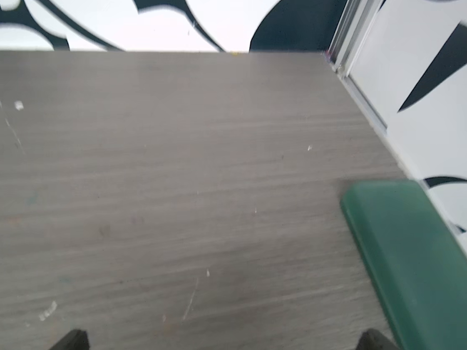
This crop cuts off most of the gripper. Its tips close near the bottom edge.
[request] Sideways move to line up with the long green block located at (424,272), please.
A: left 5.8 in B: right 5.8 in
[reply] B
[request] distance camera the long green block located at (424,272)
A: 3.8 in B: 8.0 in
[reply] B
